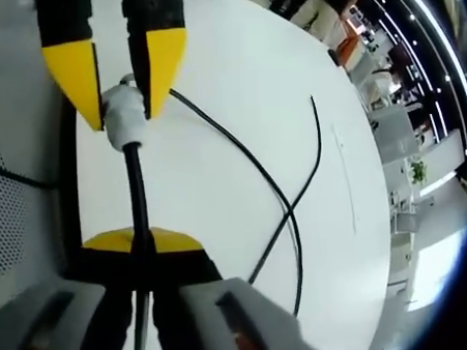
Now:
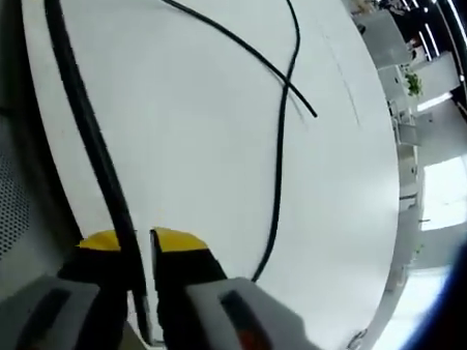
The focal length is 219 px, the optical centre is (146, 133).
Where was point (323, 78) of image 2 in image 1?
[329, 196]
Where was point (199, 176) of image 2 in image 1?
hidden
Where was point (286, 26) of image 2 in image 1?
[306, 146]
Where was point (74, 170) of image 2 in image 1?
hidden
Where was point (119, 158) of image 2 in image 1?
hidden
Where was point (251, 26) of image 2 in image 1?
[275, 149]
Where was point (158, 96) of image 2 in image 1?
[183, 215]
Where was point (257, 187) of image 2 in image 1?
hidden
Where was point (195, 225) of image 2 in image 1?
hidden
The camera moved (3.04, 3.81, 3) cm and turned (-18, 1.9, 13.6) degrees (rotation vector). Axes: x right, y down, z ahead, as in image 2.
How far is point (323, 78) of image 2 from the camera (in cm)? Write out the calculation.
Match in image 1: (329, 196)
Lens distortion: too large to triangulate
Estimated depth: about 29.1 cm
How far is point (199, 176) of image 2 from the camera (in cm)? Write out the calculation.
Match in image 1: hidden, so can't triangulate
Estimated depth: about 19.0 cm
